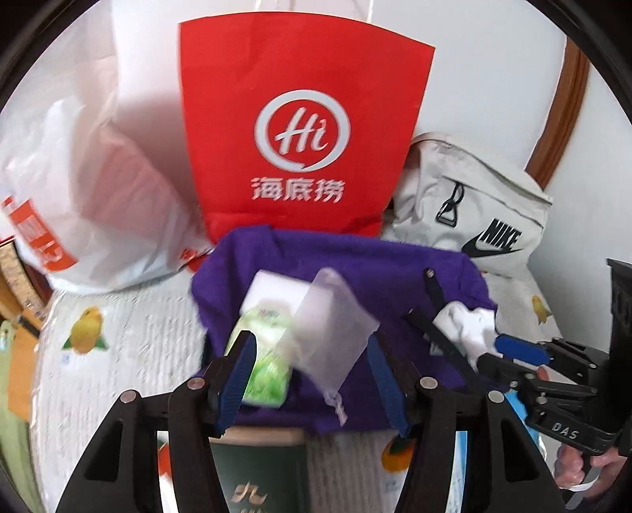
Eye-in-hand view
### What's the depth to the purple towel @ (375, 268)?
Maybe 12.1 in.

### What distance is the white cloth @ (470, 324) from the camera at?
Its depth is about 8.5 in.

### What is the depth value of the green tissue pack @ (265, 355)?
It's 7.6 in away.

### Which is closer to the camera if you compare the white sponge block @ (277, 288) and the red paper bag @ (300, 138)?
The red paper bag is the nearer one.

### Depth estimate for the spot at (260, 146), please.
8.0 in, roughly.

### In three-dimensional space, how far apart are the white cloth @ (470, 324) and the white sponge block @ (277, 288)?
Around 8.2 in, point to point.

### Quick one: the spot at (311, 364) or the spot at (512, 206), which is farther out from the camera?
I think the spot at (512, 206).

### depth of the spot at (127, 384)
Approximately 6.9 in.

